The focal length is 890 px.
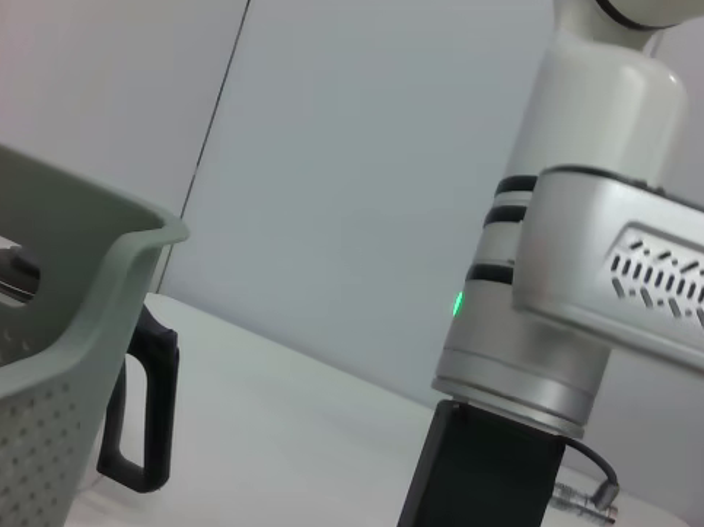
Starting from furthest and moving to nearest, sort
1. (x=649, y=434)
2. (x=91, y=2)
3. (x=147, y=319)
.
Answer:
(x=649, y=434) > (x=91, y=2) > (x=147, y=319)

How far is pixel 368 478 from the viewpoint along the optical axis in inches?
26.57

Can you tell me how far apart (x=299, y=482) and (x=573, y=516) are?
26.9cm

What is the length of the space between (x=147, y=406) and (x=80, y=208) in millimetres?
160

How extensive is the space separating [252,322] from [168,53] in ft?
0.98

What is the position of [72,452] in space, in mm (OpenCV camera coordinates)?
(-101, 68, 315)

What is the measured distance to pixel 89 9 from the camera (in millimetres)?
700

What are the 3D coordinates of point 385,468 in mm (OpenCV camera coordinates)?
(27, 164, 708)

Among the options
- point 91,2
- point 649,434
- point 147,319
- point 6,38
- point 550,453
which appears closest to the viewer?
point 550,453

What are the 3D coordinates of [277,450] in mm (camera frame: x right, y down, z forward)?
(-56, 142, 667)

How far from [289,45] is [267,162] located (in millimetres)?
122

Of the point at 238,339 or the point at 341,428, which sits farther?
the point at 238,339

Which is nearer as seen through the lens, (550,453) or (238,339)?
(550,453)

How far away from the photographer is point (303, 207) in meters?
0.94

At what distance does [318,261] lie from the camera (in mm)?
939

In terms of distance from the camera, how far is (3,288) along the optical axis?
1.479ft

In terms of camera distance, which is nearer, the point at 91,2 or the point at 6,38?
the point at 6,38

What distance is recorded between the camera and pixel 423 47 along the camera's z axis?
0.89m

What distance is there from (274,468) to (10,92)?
0.33 m

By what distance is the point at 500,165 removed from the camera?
2.899 feet

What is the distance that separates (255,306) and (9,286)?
0.52m

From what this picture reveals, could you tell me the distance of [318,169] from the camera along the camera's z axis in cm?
93.1

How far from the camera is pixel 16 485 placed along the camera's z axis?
27.7cm
